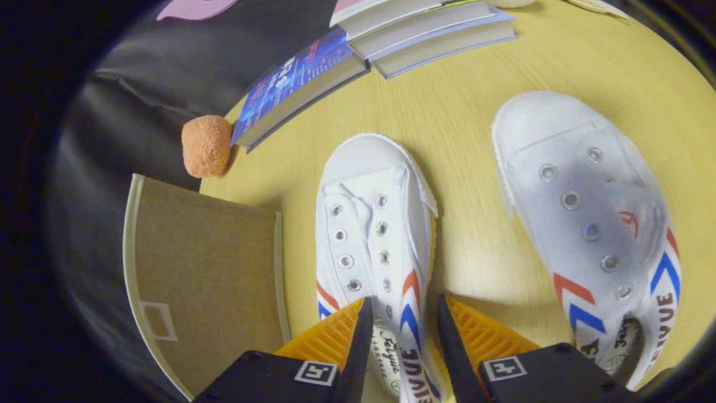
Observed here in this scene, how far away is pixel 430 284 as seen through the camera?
16.0 cm

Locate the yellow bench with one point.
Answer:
(591, 59)

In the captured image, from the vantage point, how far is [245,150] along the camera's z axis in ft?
1.378

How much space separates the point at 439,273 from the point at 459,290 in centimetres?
2.1

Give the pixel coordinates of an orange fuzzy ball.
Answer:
(206, 145)

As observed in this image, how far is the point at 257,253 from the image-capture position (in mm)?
247

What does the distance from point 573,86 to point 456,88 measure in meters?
0.114

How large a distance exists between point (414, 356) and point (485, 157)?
16.7 centimetres

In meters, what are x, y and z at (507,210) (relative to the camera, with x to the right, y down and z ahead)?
(0.101, 0.006, 0.139)

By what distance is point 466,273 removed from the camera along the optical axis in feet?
0.480

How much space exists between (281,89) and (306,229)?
0.826 feet

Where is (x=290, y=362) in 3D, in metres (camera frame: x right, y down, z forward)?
(-0.030, 0.069, 0.069)

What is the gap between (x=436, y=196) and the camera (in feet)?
0.575

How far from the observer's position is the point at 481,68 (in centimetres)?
17.6

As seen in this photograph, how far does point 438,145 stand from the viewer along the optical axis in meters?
0.185

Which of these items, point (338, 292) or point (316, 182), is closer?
point (338, 292)

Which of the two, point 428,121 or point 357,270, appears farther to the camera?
point 428,121

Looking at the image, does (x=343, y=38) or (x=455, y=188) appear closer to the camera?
(x=455, y=188)

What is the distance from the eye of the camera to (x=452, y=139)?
179 mm
